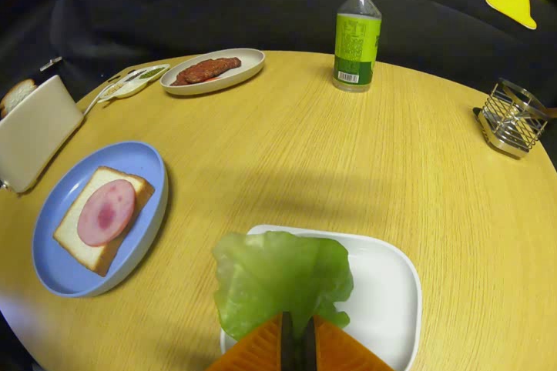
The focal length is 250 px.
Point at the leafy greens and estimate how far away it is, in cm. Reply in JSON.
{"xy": [275, 279], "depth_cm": 15.5}
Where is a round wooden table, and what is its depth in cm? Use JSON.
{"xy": [340, 164], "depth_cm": 26.1}
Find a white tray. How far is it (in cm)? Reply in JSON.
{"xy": [390, 295], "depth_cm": 18.6}
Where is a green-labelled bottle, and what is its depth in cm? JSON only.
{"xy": [357, 38], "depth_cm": 24.3}
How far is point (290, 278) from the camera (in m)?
0.156
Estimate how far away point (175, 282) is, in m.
0.192
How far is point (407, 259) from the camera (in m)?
0.193
